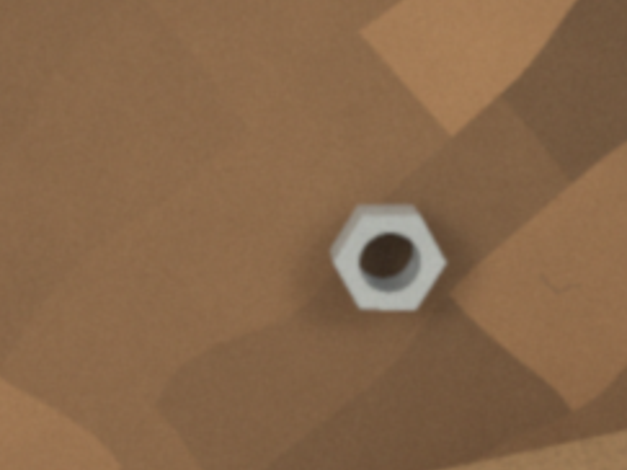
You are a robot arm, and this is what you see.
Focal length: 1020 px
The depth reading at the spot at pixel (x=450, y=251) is 0.21 meters.
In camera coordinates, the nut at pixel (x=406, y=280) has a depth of 0.21 meters.
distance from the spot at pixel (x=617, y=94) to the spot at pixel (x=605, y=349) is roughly 0.05 meters
